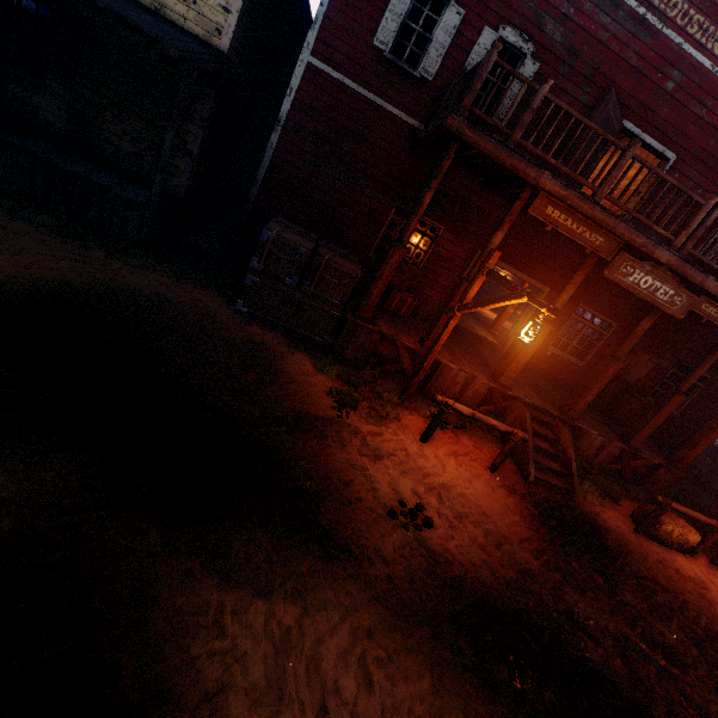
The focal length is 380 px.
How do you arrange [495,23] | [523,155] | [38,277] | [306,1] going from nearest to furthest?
1. [38,277]
2. [523,155]
3. [495,23]
4. [306,1]

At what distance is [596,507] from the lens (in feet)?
26.5

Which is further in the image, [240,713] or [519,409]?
[519,409]

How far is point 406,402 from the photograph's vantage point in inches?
309

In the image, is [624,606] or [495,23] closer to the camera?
[624,606]

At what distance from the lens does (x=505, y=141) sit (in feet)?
20.9

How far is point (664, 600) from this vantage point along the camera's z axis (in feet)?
20.7

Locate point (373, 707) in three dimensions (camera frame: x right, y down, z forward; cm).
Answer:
(11, 267, 297)

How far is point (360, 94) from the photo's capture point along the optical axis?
8586 mm

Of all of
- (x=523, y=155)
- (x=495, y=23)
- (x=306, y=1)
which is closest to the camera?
(x=523, y=155)

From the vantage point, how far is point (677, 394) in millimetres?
9083

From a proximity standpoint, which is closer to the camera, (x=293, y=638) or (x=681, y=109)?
(x=293, y=638)

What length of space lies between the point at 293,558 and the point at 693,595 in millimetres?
7647

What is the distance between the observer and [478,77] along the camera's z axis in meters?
5.94

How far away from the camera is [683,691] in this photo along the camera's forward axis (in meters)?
4.77

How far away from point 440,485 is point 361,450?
4.55ft

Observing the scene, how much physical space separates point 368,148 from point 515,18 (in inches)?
156

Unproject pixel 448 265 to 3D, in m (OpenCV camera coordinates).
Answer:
(2.42, -2.53, 10.35)

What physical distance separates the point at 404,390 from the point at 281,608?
5034 mm

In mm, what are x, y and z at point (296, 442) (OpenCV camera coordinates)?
(-843, 1129, 5179)

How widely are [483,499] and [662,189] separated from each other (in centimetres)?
629

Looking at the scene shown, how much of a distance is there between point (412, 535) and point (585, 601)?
8.96 ft

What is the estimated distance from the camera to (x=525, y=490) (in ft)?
23.7
